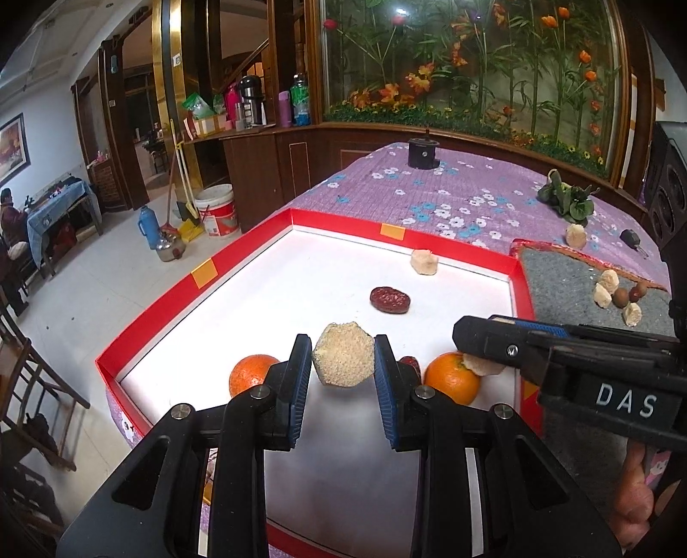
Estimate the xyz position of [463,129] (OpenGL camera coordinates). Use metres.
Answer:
(0.652, 0.796, -1.122)

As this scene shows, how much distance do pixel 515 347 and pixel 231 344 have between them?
0.567 ft

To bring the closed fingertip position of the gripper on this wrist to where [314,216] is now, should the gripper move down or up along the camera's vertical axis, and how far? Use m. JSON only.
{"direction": "up", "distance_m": 0.108}

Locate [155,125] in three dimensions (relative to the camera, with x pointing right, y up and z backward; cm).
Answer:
(-324.6, 272.6, -319.6)

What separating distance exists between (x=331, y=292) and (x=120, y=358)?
7.05 inches

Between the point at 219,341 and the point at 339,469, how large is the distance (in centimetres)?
12.1

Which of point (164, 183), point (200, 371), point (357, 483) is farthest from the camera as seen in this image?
point (164, 183)

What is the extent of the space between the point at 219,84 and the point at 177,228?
1.25m

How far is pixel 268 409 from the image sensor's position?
0.240ft

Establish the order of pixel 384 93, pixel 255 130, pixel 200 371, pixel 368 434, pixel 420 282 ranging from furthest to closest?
pixel 255 130, pixel 384 93, pixel 420 282, pixel 200 371, pixel 368 434

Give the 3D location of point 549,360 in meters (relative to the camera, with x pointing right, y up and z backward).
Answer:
(0.063, -0.024, -0.058)

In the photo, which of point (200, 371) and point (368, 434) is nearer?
point (368, 434)

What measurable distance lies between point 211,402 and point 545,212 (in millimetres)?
555

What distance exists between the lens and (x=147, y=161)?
3.28 m

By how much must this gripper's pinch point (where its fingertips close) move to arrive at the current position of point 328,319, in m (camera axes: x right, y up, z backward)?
(-0.008, 0.006, -0.064)

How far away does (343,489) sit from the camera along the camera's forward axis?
0.10 m

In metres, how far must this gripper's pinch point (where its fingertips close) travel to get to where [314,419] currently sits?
0.04

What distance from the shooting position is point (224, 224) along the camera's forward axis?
1784mm

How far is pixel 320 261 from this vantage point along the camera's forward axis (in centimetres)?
25.5

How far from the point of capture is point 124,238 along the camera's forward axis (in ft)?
6.76

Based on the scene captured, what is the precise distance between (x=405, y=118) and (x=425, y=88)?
0.21 meters

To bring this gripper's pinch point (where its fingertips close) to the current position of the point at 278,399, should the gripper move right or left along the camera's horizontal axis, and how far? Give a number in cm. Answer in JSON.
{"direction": "left", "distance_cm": 1.9}

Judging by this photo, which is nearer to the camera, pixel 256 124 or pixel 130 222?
pixel 256 124

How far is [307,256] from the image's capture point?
262 mm

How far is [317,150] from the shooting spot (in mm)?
1419

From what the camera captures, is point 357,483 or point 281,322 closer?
point 357,483

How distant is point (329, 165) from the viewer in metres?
1.46
